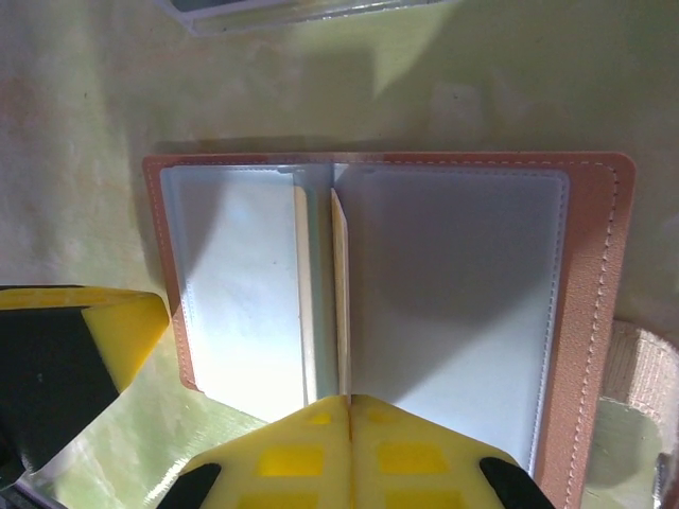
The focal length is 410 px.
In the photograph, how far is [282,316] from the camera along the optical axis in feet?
0.452

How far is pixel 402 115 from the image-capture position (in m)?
0.114

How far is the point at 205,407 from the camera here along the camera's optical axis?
0.643ft

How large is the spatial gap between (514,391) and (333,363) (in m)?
0.056

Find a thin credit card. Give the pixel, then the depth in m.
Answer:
[340,297], 0.128 m

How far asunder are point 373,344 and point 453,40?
0.088 metres

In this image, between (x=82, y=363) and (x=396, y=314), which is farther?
(x=82, y=363)

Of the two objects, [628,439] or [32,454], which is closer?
[628,439]

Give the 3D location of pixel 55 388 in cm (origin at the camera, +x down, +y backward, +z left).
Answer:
(4.5, -13.9, 9.8)

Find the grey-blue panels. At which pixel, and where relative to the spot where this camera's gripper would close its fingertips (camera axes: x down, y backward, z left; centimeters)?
(446, 297), offset (-2.5, -2.1, -2.7)

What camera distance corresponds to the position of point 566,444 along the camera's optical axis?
0.108 metres

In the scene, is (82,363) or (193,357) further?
(193,357)

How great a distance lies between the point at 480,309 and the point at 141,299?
0.429ft

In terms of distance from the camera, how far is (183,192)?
0.483ft

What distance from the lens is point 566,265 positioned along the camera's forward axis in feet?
0.319

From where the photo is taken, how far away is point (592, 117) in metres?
0.093

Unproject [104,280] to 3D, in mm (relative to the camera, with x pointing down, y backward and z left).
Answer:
(13, -209, 121)

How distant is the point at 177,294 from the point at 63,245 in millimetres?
101

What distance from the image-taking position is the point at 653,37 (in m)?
0.085
